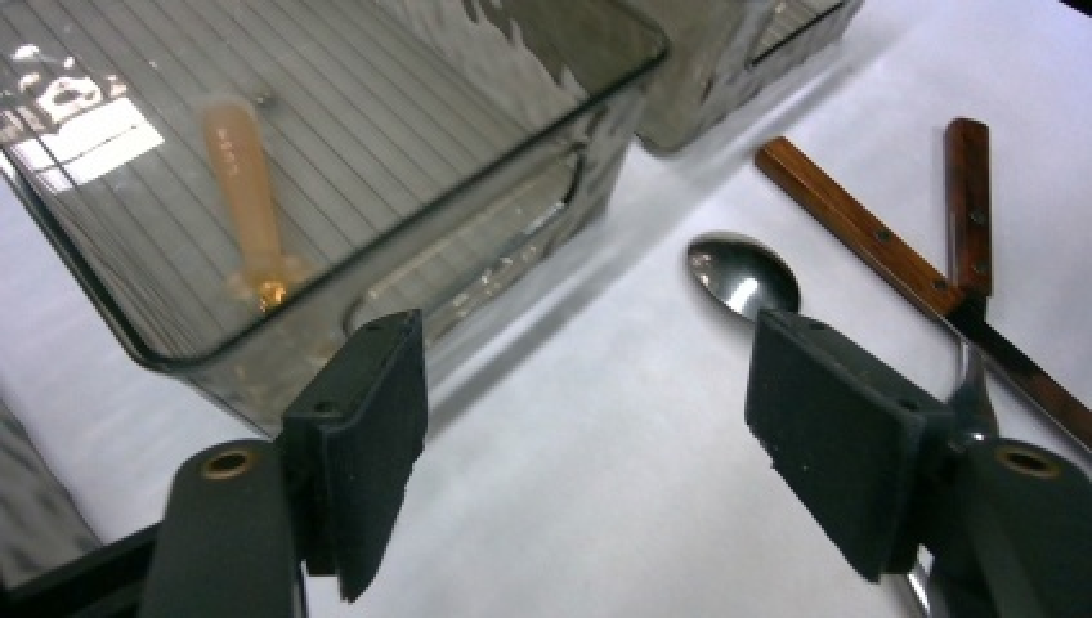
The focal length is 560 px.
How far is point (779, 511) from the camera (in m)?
0.179
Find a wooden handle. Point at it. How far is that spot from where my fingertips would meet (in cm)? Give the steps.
Where the fingertips would meet: at (593, 346), depth ≈ 11.4 cm
Wooden handle: at (861, 233), depth ≈ 22.3 cm
Forward = object depth - fingertip depth = 22.3 - 11.4 = 10.9 cm
Right of the fingertips ≈ 11.7 cm
Down from the fingertips ≈ -3.8 cm
Total distance = sqrt(forward^2 + right^2 + down^2) = sqrt(10.9^2 + 11.7^2 + (-3.8)^2) = 16.4 cm
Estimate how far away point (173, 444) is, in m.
0.169
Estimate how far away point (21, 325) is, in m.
0.179
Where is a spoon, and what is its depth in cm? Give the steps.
Pixel: (737, 269)
Opposite edges: (719, 301), (770, 250)
Span in the image = sqrt((770 - 719)^2 + (301 - 250)^2) = 72 px
Real span ≈ 2.9 cm
Distance from the camera = focal length * real span / span in the image = 560 * 2.9 / 72 = 22.6 cm
